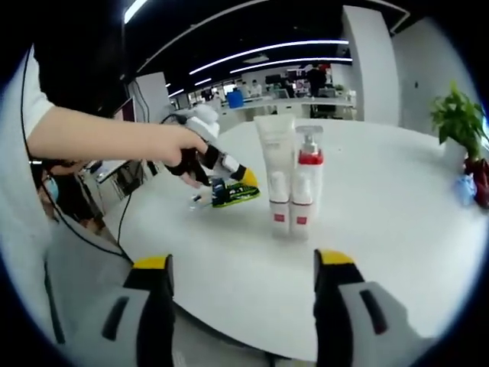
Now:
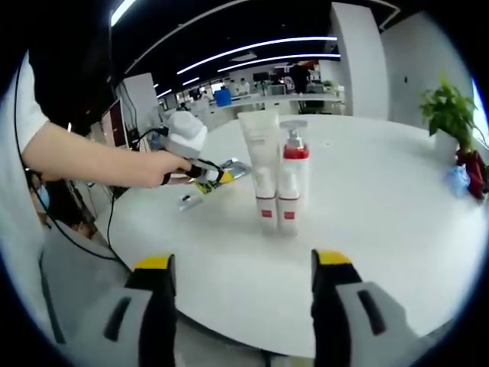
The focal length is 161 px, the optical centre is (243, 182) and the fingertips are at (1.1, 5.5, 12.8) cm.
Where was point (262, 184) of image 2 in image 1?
[276, 188]
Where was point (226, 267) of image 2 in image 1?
[235, 270]
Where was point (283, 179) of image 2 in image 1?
[297, 184]
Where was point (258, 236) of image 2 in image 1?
[269, 240]
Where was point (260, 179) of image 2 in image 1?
[274, 183]
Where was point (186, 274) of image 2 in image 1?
[194, 275]
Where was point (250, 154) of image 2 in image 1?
[265, 157]
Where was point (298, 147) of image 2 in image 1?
[313, 153]
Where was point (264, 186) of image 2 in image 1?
[278, 191]
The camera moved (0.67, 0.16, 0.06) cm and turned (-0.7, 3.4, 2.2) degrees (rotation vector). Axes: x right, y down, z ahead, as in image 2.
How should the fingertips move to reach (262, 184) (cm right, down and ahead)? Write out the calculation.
Same point in image 1: (276, 188)
Lens distortion: small
Without the rotation = (276, 188) rotated by (0.7, -3.4, -2.2) degrees = (266, 185)
Shift in x = 266 - 262 = 4 px, too small to triangulate
Depth: about 20.7 cm
Right of the camera = (x - centre x) * depth / focal length = (262 - 243) * 20.7 / 161 = 2.4 cm
Down from the camera = (y - centre y) * depth / focal length = (184 - 182) * 20.7 / 161 = 0.3 cm
From the fingertips = (right, down, depth) - fingertips = (2.4, 0.3, 20.7) - (1.1, 5.5, 12.8) = (1.3, -5.2, 7.9) cm
If I closed now, would that point be between the fingertips? no
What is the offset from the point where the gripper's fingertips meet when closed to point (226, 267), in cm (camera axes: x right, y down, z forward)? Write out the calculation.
Same point in image 1: (235, 270)
Lens distortion: too large to triangulate
Depth: about 21.9 cm
Right of the camera: about -2.5 cm
Down from the camera: about 13.0 cm
From the fingertips = (right, down, depth) - fingertips = (-2.5, 13.0, 21.9) - (1.1, 5.5, 12.8) = (-3.6, 7.5, 9.1) cm
If I closed now, would that point be between the fingertips? no
